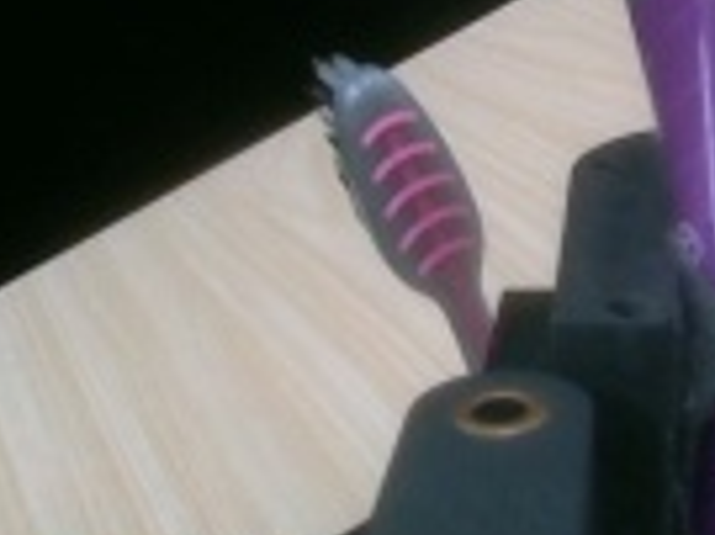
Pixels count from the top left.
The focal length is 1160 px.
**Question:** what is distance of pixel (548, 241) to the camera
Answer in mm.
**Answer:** 394 millimetres

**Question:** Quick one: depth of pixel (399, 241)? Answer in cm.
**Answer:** 15.0 centimetres

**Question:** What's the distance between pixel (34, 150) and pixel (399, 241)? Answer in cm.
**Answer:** 40.4 centimetres

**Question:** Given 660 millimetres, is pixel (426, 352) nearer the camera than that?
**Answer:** yes

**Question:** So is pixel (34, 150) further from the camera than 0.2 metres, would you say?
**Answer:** yes

